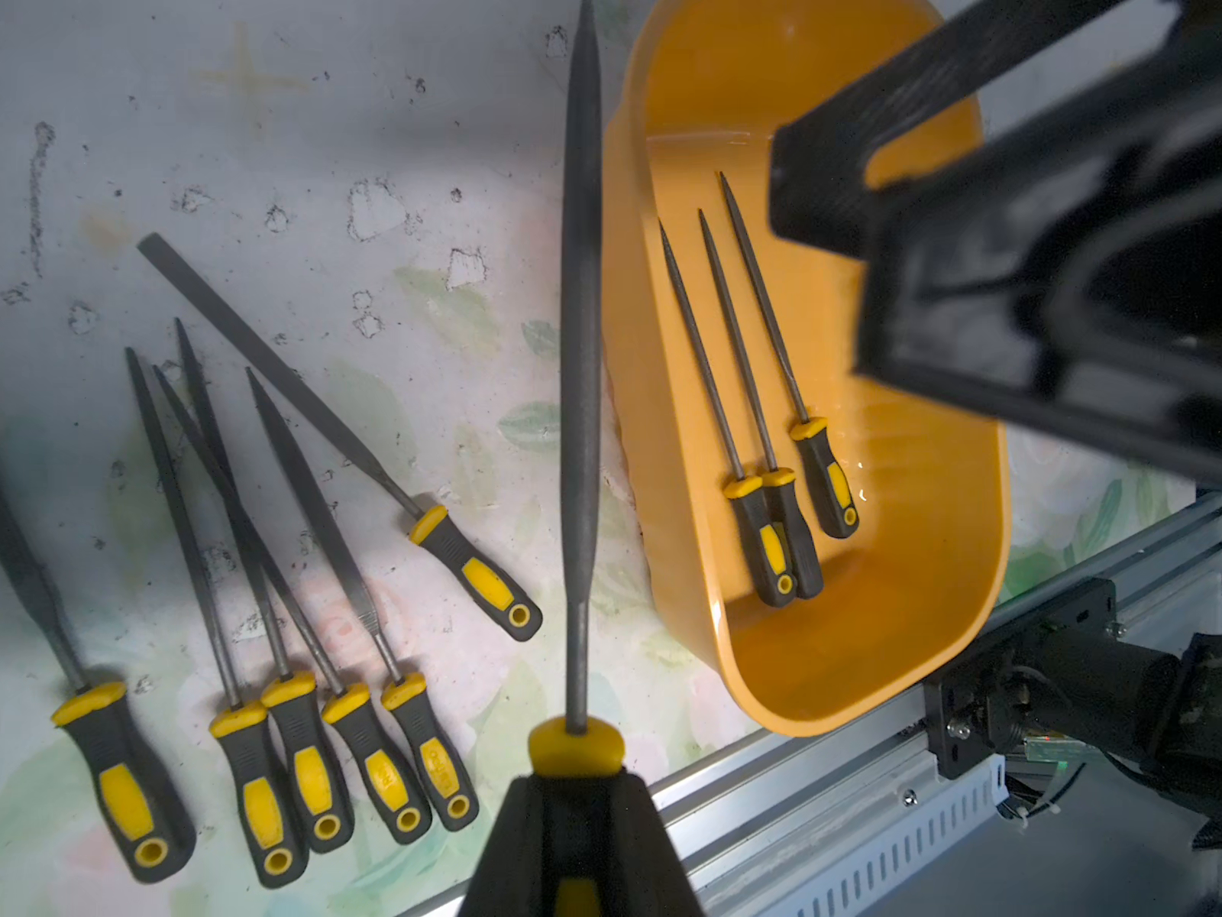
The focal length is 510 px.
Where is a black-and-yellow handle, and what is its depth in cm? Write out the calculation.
Position in the image: (140, 804)
Edges: (84, 692), (174, 873)
Span in the image = √((174 − 84)² + (873 − 692)²) = 202 px
Real span ≈ 6.1 cm
Depth = focal length × real span ÷ span in the image = 510 × 6.1 ÷ 202 = 15.4 cm
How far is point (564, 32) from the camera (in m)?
0.204
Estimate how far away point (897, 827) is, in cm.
31.4
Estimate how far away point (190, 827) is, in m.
0.170
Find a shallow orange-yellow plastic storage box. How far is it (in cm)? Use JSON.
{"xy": [914, 482], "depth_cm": 25.2}
